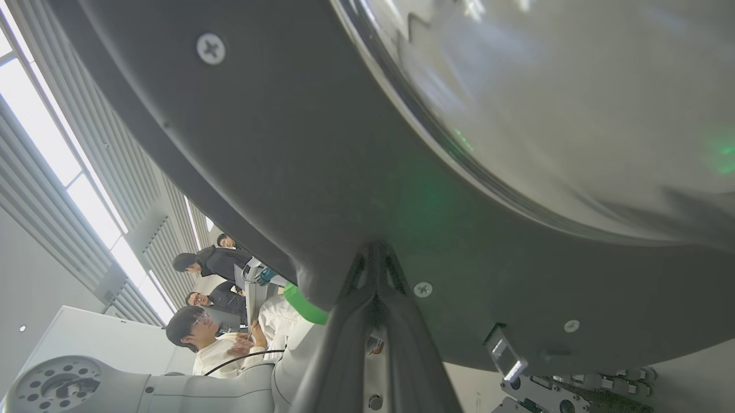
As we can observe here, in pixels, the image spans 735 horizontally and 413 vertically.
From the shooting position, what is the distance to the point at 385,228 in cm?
10.7
